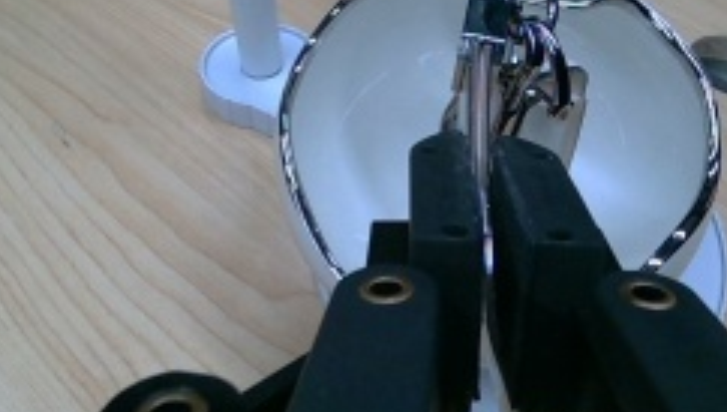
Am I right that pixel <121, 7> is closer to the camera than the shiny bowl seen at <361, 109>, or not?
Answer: no
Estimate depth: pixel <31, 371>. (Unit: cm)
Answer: 24.7
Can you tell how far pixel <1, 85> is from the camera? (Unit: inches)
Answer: 13.1
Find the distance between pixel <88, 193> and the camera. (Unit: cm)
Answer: 29.2
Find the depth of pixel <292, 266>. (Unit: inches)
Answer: 10.6
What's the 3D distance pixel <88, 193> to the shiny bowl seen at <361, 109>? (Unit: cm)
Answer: 13.0
